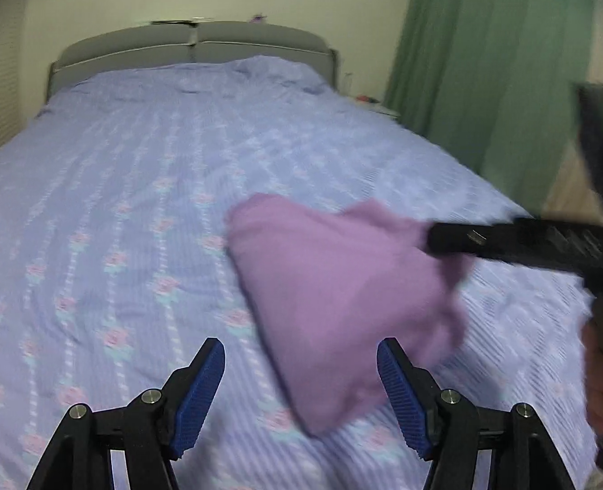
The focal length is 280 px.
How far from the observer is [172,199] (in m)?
0.295

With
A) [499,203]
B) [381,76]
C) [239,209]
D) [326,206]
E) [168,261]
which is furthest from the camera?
[381,76]

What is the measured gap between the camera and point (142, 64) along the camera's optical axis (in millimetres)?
1048

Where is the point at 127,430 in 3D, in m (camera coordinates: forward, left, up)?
(0.049, 0.046, -0.047)

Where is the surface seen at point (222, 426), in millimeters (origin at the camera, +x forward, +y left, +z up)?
(132, 47, -106)

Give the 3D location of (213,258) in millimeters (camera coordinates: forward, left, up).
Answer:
(235, 78, -11)

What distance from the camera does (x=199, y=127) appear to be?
0.506m

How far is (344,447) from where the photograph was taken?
135 mm

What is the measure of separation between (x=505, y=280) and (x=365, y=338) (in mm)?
289

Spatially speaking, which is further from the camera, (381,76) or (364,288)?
(381,76)

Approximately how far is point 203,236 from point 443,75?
183.5 centimetres

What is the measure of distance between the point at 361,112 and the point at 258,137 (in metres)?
0.634

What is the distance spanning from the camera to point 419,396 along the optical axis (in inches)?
2.69

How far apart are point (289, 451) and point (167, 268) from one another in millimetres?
170

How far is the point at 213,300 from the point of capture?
0.651ft

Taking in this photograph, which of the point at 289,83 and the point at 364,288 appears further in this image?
the point at 289,83

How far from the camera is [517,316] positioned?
0.883ft

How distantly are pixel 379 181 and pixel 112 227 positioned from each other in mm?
390

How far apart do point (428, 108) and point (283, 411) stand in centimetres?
193.7

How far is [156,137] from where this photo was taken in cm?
44.7

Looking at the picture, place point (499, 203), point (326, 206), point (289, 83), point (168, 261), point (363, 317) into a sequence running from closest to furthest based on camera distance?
point (363, 317) < point (168, 261) < point (326, 206) < point (499, 203) < point (289, 83)

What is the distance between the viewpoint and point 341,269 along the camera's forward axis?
209 millimetres

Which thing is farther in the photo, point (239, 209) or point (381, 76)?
point (381, 76)
